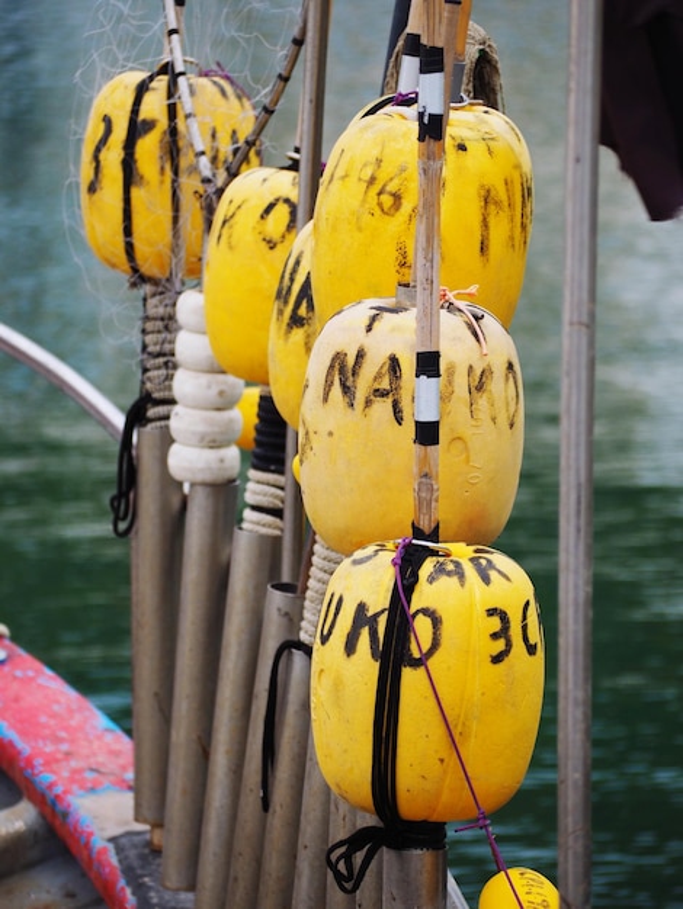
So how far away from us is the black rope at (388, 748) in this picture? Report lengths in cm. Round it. 246 cm
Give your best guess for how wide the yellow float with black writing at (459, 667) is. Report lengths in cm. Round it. 23 cm
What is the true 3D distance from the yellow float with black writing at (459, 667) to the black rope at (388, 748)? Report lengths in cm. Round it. 11 cm
